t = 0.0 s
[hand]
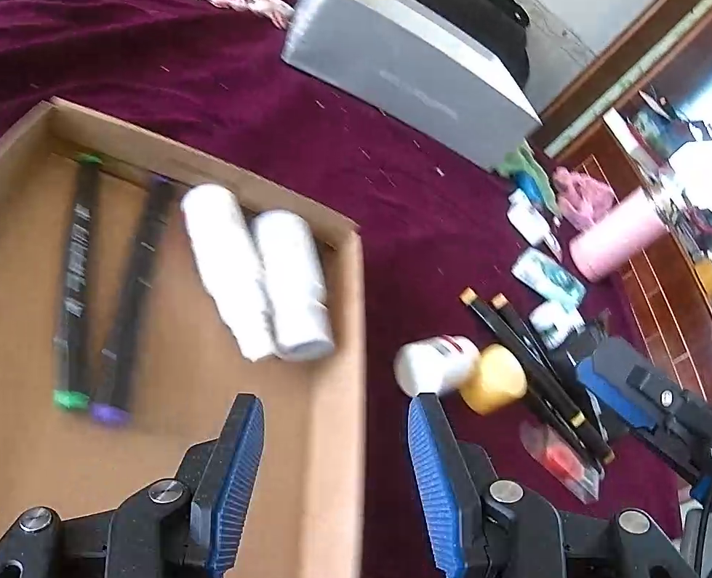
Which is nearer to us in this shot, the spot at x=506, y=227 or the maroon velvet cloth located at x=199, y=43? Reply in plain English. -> The maroon velvet cloth located at x=199, y=43 sits closer.
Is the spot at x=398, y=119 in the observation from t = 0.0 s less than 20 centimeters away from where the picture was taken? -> no
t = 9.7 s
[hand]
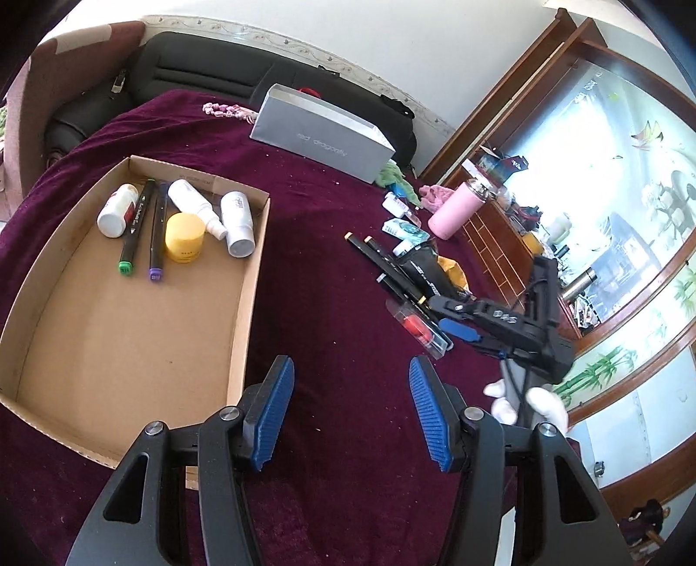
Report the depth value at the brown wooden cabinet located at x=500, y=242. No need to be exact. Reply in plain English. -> The depth is 105 centimeters.
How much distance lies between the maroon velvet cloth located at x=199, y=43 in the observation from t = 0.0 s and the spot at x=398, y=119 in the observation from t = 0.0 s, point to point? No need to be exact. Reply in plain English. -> The distance is about 23 centimeters.
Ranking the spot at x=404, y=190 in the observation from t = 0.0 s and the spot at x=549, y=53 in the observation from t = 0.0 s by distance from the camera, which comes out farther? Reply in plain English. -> The spot at x=549, y=53 in the observation from t = 0.0 s is further.
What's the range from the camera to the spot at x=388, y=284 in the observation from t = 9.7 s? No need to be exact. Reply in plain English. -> Somewhere near 36 centimeters.
